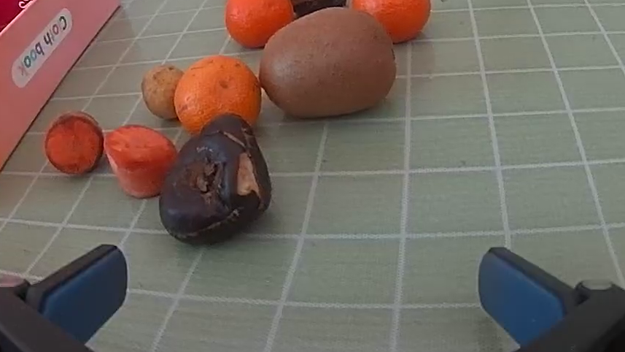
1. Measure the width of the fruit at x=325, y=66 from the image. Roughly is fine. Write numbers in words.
Two inches.
